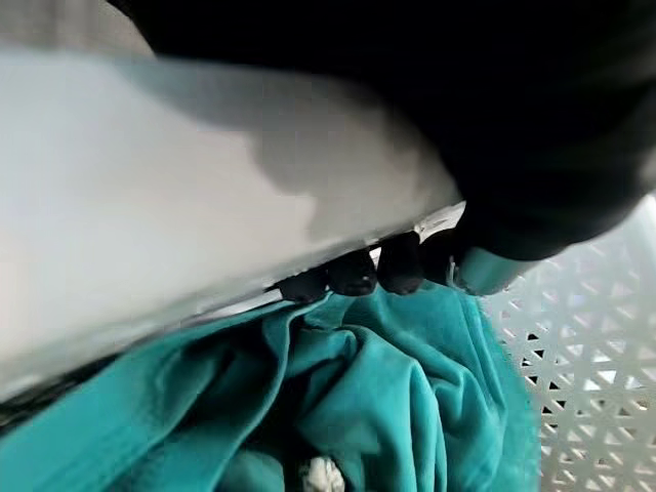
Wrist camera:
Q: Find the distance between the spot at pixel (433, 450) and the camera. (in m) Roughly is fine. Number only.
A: 0.12
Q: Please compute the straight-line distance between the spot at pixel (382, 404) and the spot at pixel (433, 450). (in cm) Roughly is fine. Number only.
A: 3
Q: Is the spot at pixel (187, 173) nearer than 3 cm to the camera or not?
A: No
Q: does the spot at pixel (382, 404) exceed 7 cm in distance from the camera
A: Yes
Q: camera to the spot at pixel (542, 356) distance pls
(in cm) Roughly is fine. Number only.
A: 20
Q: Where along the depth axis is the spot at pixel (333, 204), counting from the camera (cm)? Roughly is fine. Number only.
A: 7
